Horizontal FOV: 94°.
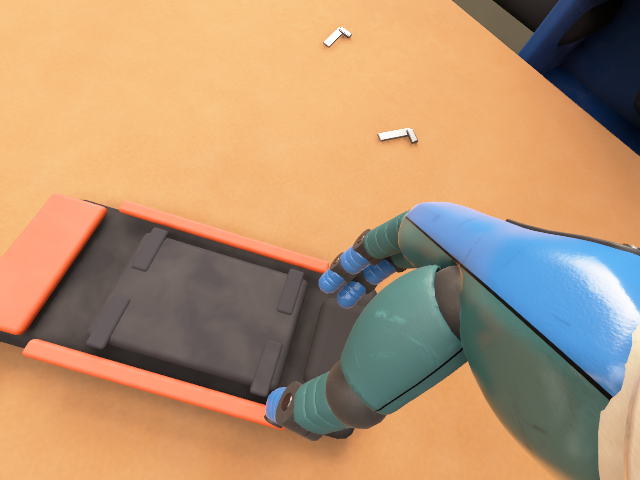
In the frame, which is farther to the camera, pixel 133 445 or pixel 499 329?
pixel 133 445

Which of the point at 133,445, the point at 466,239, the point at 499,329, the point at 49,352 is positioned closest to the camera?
the point at 499,329

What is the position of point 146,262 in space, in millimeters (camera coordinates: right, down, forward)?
(-161, 21, 277)

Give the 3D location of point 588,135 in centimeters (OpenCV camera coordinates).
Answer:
(48.4, -18.8, 53.8)

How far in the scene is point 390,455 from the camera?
0.940 feet

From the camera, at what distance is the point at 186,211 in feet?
1.176

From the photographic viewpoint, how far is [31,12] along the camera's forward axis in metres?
0.454

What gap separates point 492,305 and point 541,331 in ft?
0.034

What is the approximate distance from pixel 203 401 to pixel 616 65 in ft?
3.894

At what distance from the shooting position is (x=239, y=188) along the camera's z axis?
0.383m

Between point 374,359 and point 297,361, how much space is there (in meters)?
0.214

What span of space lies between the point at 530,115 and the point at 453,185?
25.0 centimetres

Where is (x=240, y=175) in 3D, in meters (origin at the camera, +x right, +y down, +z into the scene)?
(-0.104, -0.084, 0.391)

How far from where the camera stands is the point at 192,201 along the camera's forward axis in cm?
36.5

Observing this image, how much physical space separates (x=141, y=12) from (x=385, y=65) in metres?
0.418

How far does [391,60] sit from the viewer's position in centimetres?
54.1

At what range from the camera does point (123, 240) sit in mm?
303

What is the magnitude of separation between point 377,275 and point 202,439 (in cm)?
22.7

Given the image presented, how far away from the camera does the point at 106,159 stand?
0.371 meters

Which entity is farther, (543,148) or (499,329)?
(543,148)

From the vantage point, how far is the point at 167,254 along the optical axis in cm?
28.5

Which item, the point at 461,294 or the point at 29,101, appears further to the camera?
the point at 29,101

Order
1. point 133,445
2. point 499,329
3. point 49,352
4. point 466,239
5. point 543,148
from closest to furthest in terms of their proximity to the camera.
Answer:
1. point 499,329
2. point 466,239
3. point 49,352
4. point 133,445
5. point 543,148
